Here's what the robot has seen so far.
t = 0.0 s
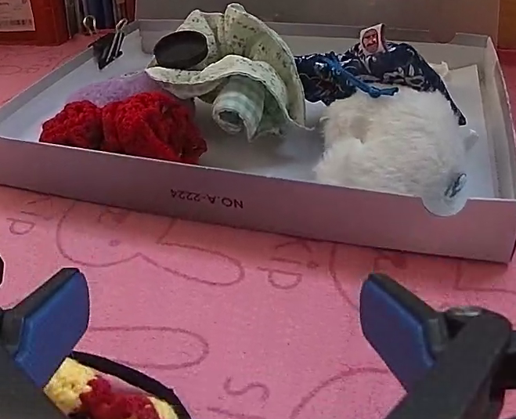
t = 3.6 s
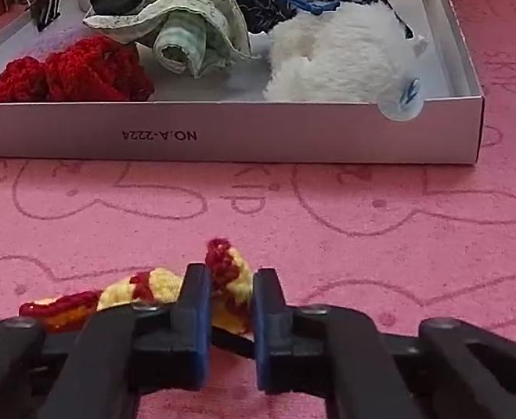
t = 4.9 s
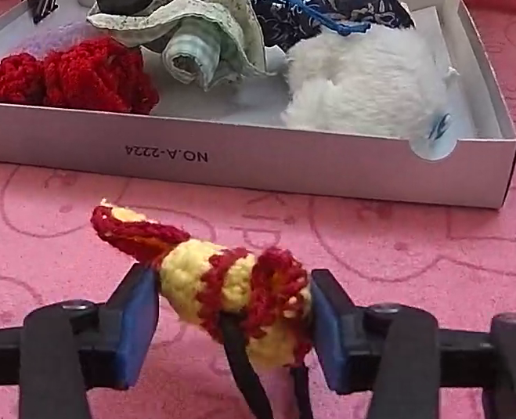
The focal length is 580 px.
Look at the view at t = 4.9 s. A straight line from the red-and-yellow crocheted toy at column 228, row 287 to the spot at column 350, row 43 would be 165 millimetres long.
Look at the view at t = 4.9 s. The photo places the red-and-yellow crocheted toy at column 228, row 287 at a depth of 126 millimetres.
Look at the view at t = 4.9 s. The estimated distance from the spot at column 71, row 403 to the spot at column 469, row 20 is 322 millimetres.
